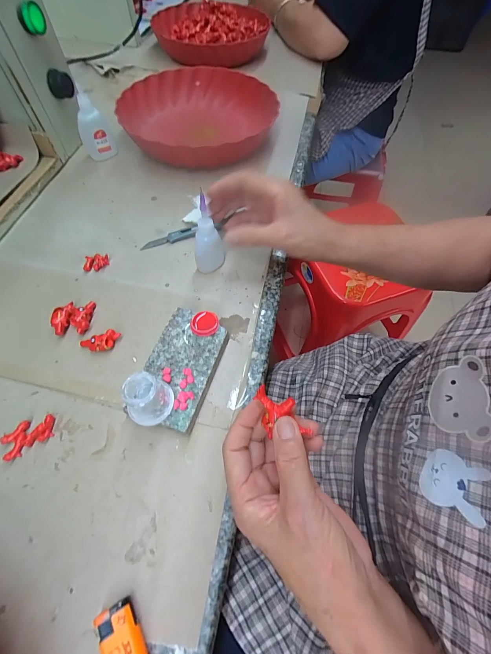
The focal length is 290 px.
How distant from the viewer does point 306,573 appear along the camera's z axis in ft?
0.533

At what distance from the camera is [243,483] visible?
0.197 m

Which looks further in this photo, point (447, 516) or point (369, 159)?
point (369, 159)

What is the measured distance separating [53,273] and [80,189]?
0.156 meters

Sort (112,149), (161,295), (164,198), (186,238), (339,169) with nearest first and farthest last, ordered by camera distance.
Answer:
(161,295) → (186,238) → (164,198) → (112,149) → (339,169)

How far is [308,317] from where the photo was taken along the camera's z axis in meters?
1.200

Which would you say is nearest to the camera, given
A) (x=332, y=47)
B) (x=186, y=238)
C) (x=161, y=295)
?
(x=161, y=295)

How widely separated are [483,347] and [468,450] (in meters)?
0.063

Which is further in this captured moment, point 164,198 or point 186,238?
point 164,198

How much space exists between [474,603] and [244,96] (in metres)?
0.671

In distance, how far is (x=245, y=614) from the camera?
0.889ft

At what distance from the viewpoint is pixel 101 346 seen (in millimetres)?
287

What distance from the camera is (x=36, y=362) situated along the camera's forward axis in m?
0.285

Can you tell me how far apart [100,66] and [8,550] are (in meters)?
0.804

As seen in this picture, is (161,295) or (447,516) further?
(161,295)

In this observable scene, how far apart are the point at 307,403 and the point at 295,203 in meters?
0.220

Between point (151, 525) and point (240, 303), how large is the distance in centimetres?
21.4

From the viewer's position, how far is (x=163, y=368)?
0.268 m

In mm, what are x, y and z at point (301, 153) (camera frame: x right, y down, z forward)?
(91, -281, 473)

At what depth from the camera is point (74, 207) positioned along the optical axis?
397 mm

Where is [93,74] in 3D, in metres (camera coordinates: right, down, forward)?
(-0.304, -0.504, 0.584)

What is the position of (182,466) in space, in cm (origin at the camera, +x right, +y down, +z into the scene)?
(-5.3, 11.7, 24.4)

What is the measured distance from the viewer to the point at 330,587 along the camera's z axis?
0.160 metres
